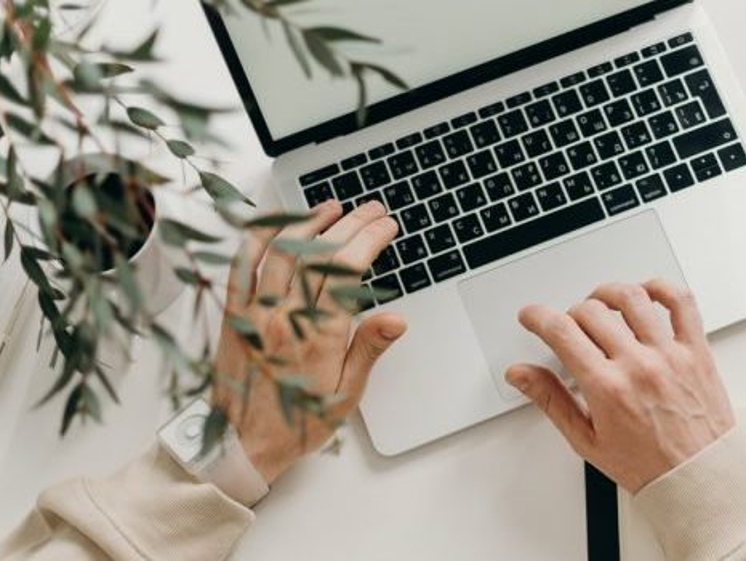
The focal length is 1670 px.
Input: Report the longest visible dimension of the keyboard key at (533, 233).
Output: ~0.093 meters
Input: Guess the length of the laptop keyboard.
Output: ~0.277 meters
